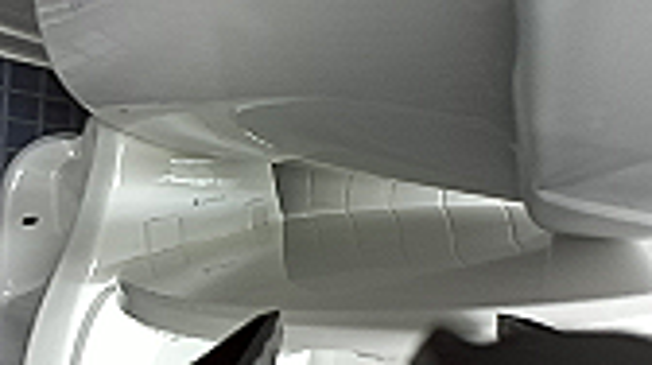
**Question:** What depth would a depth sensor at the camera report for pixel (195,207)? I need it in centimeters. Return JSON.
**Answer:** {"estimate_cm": 41.3}

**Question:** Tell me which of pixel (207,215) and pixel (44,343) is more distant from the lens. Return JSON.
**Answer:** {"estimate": "pixel (207,215)"}

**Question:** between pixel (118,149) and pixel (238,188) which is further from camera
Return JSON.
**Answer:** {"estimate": "pixel (238,188)"}

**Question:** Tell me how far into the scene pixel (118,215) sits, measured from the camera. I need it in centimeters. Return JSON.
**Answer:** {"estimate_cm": 34.9}

